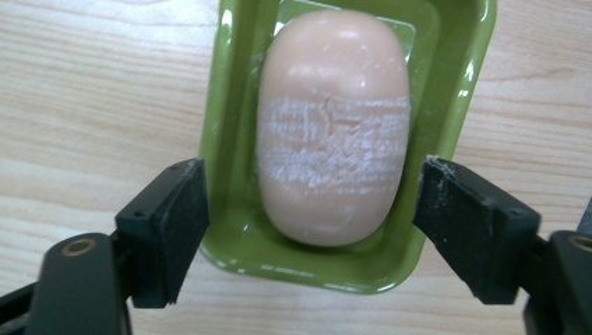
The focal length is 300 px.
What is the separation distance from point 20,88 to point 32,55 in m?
0.017

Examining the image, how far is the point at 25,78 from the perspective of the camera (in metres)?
0.135

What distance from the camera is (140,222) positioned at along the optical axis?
0.213 ft

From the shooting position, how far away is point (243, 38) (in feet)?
0.346

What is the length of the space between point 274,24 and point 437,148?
8.0 cm

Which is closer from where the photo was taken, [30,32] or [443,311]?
[30,32]

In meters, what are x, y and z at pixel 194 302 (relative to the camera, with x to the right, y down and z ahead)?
(-0.053, 0.071, 0.159)

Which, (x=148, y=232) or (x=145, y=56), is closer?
(x=148, y=232)

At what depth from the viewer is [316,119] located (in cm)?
8.4

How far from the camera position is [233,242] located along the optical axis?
0.122 m

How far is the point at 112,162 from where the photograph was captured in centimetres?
14.2

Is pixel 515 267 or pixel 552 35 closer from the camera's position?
pixel 515 267

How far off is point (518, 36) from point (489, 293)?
127 millimetres

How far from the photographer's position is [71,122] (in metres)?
0.138

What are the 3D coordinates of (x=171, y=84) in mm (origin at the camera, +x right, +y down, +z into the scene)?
(-55, -36, 133)

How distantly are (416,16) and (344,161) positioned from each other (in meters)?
0.072

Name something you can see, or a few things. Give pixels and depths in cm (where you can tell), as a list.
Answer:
- soap bar (334,126)
- dish (231,140): 11.5 cm

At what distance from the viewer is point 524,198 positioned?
154 mm
